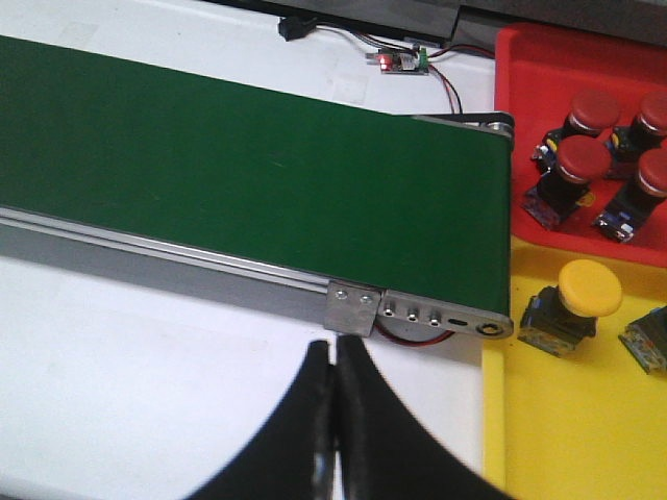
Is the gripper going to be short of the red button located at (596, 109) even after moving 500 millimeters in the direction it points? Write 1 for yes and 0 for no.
0
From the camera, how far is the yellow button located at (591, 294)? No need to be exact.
308 millimeters
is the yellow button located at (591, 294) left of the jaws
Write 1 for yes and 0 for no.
0
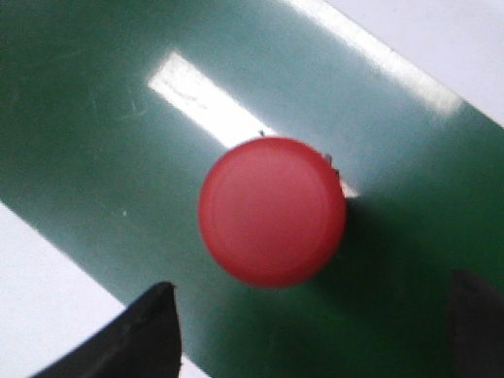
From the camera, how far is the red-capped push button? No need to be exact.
111 millimeters
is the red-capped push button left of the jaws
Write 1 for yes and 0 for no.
1
